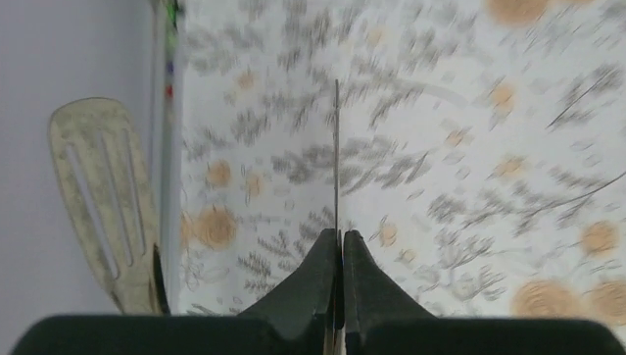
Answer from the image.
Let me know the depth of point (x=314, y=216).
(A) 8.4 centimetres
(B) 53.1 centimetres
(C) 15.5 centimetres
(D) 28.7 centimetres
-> (D) 28.7 centimetres
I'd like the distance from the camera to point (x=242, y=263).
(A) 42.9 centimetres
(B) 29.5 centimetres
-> (B) 29.5 centimetres
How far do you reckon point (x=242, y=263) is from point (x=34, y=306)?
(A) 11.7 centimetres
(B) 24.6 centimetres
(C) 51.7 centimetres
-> (A) 11.7 centimetres
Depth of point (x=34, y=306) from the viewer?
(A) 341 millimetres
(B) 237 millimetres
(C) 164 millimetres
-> (B) 237 millimetres
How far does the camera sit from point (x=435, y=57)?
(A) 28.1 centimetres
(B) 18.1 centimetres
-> (A) 28.1 centimetres
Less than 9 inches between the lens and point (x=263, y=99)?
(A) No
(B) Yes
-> (A) No
